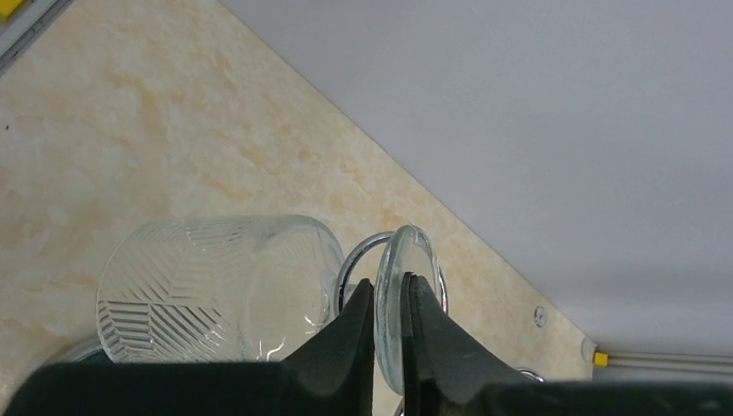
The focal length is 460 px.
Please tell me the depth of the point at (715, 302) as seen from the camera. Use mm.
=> Around 721 mm.
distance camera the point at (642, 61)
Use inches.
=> The depth is 16.6 in.
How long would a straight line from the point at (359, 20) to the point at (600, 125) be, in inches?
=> Around 11.3 in.
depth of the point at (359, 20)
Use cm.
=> It's about 49.5 cm away.
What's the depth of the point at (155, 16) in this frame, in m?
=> Its depth is about 0.481 m.
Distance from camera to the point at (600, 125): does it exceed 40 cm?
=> yes
